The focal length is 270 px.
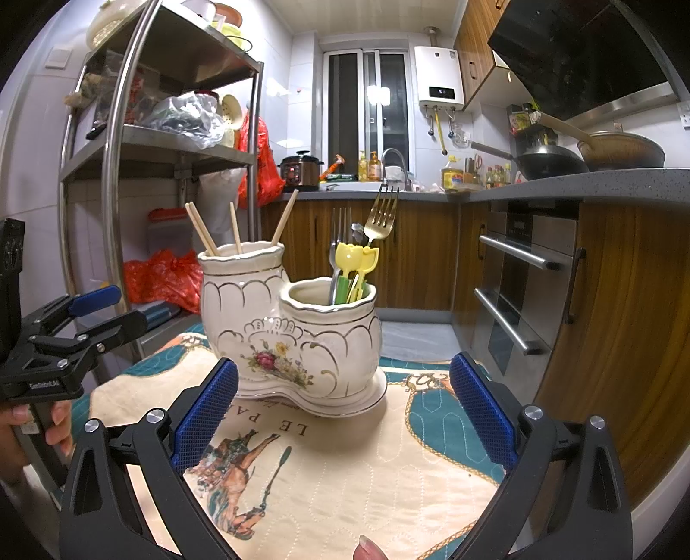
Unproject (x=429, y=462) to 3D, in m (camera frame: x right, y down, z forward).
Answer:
(0.067, 0.142, 0.171)

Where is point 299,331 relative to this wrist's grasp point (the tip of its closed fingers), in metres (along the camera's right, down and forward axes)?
(-0.036, 0.000, 0.069)

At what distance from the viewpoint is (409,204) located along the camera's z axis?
1.417m

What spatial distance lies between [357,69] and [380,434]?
2.586m

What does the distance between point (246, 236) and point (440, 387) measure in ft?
4.702

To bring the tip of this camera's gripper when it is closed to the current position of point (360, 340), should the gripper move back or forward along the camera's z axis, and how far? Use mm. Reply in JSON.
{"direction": "forward", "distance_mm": 72}

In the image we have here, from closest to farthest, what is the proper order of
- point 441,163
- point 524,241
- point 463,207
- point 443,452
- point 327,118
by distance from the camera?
1. point 443,452
2. point 524,241
3. point 463,207
4. point 441,163
5. point 327,118

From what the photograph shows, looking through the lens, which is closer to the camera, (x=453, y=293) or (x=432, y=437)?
(x=432, y=437)

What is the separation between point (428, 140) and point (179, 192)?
175.0 cm

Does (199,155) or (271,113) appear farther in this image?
(271,113)

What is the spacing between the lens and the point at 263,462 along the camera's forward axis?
0.172m

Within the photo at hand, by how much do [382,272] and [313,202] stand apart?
57.9 cm

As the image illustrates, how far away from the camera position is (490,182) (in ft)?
4.777

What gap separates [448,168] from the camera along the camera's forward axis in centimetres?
168.3

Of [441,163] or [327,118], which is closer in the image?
[441,163]

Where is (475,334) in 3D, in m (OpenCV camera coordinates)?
(0.565, 0.218, 1.050)

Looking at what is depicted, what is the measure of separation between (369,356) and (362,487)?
10.7 cm

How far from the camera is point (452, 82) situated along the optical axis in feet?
4.717

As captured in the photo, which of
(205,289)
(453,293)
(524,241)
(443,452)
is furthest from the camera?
(453,293)

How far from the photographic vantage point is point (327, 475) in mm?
165

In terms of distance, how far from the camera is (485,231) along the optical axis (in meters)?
0.956

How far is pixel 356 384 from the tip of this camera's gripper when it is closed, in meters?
0.093

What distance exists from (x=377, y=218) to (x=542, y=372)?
547 millimetres

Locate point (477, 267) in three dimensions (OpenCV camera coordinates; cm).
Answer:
(58.2, -7.6, 107.0)

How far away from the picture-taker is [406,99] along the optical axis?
1.819 metres

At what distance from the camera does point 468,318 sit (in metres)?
1.184

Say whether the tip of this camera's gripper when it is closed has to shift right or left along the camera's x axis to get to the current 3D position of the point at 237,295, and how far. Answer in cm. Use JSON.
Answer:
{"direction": "left", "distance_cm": 8.8}
